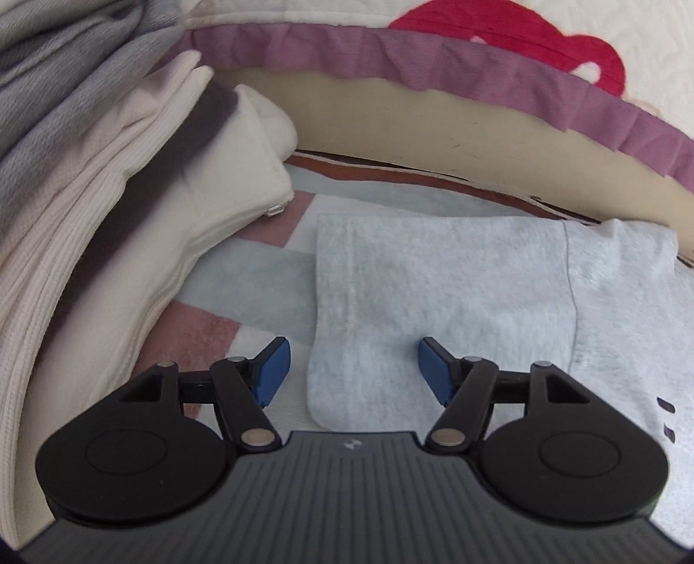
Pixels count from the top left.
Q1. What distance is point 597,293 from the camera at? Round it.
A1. 7 in

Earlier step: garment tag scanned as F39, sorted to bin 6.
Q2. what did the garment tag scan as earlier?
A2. F39

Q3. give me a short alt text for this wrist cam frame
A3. A black gripper with blue fingertips over a folded light grey cloth, with more folded fabric stacked on the left.

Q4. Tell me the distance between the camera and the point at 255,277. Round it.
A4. 8 in

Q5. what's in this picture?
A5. A robot gripper is reaching over a pale grey folded cloth on a checked surface, with a pile of folded fabrics to the left and a white quilted cloth with a purple ruffle and a red shape at the top.

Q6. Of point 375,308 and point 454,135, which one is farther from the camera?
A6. point 454,135

